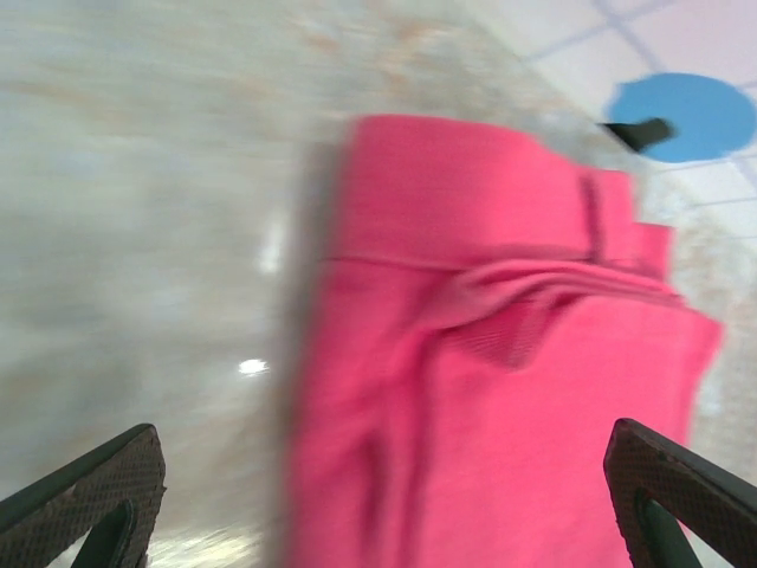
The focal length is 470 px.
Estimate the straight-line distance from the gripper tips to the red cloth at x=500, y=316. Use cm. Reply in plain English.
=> Right now, the red cloth at x=500, y=316 is 7cm from the gripper tips.
